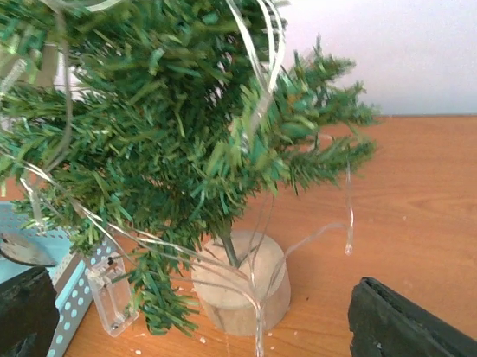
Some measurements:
In the gripper's camera frame, the direction toward the wooden ornament at (228, 309) is down.
The distance between the lens and the wooden ornament at (228, 309) is 30.1 cm.
For the fingertips to be even with the tree at (157, 161), the arm must advance 11.6 cm.
